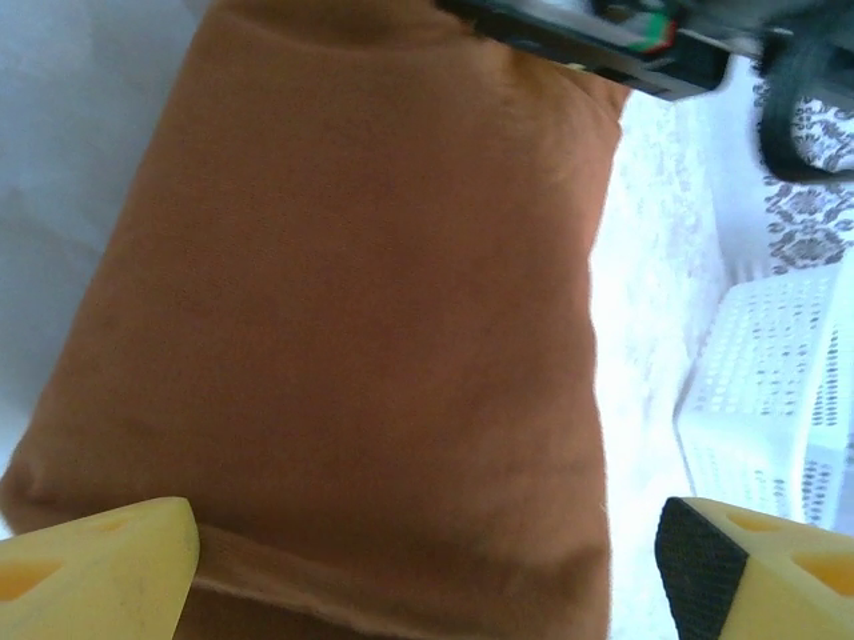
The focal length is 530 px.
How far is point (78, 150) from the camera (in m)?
0.13
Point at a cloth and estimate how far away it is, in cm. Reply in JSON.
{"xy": [330, 343], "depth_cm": 10.9}
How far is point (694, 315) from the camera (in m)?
0.50
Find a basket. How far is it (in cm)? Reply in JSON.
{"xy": [763, 419], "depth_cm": 41.6}
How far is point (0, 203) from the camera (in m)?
0.12
